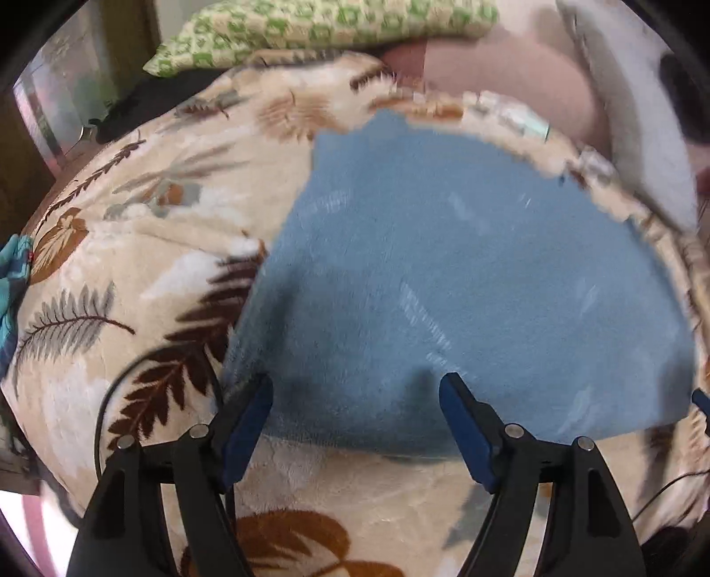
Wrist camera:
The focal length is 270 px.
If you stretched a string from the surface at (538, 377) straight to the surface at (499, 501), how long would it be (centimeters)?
12.4 cm
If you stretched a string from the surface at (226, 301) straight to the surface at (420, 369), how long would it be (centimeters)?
12.5 cm
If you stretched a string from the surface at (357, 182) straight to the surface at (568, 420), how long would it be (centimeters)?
22.6 cm
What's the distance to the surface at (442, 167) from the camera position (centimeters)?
21.5 cm
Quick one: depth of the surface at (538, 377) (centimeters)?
13.9 cm
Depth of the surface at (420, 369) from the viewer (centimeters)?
14.1 cm
